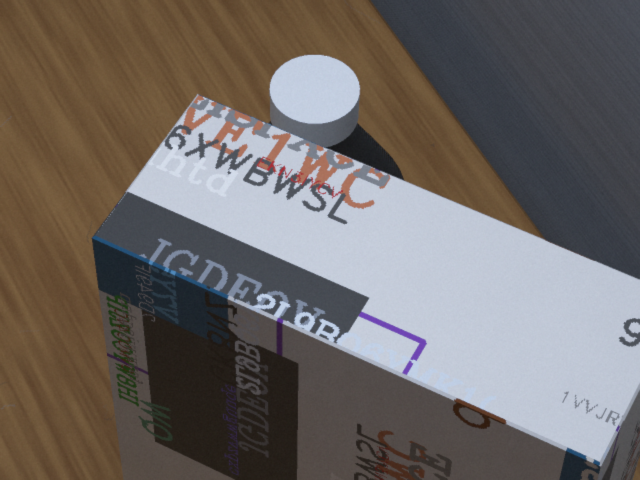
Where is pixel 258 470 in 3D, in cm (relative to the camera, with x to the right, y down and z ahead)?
(-2.0, 7.6, 65.6)

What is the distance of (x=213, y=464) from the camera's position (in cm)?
66.9

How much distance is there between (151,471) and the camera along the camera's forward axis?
2.286ft

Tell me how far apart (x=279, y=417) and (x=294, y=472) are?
0.101ft

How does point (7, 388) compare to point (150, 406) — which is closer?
point (150, 406)

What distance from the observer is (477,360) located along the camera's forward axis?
570 millimetres

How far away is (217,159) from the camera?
611 mm

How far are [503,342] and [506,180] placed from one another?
394mm

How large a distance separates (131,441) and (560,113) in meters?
0.285

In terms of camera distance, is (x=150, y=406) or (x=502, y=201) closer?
(x=150, y=406)

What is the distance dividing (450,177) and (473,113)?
9.1 centimetres

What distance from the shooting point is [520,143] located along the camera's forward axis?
0.929m

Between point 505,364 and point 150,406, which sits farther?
point 150,406

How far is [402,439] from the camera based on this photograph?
594 mm

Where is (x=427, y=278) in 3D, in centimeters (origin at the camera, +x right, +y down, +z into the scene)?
(3.2, 1.1, 58.6)

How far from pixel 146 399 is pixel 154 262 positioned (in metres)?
0.083

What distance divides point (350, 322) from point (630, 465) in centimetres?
12.2

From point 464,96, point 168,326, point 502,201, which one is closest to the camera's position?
point 168,326

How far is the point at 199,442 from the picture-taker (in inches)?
26.04

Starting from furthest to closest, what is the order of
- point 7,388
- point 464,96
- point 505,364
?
point 464,96 → point 7,388 → point 505,364

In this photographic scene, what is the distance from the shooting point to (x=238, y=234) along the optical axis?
23.41 inches

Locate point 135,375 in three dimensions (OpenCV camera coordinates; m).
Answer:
(-0.060, 0.044, 0.647)

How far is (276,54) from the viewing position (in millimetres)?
925
